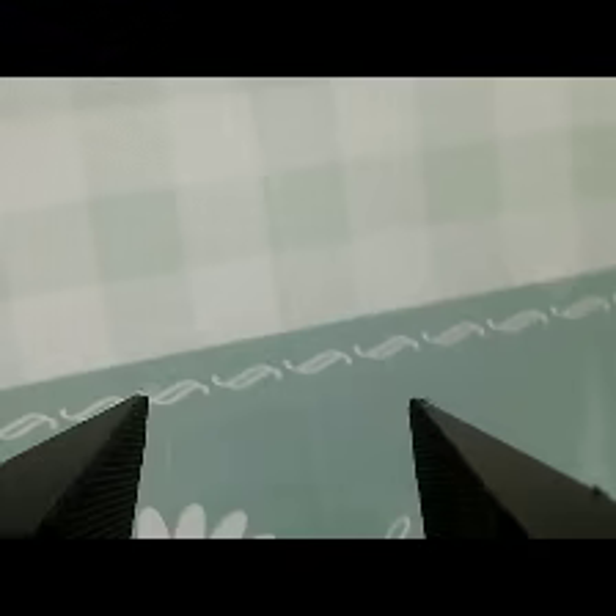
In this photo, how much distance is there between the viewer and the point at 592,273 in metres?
0.34

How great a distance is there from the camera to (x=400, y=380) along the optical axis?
329 millimetres

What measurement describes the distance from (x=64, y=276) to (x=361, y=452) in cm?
16.4

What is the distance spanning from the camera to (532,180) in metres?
0.34

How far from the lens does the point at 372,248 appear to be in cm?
32.2

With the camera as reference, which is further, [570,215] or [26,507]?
[570,215]

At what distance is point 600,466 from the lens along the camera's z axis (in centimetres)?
35.3

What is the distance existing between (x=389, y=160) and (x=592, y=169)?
110 mm

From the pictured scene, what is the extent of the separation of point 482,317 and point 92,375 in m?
0.19

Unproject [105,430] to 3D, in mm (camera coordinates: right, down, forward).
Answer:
(-28, 17, 100)

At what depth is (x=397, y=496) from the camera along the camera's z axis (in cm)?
33.3

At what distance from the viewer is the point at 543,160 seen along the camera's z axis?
336mm

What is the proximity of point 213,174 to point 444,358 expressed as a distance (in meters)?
0.14

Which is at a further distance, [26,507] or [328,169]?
[328,169]

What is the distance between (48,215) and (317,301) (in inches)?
5.08

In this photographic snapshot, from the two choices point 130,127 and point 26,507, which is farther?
point 130,127

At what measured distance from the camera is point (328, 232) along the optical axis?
0.32 meters

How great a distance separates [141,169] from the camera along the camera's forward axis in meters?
0.30

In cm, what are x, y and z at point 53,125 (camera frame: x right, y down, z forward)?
(-10.3, -8.6, 29.1)

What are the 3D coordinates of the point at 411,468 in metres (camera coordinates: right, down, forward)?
(0.063, 0.076, 0.333)

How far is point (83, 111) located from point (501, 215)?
0.21 meters
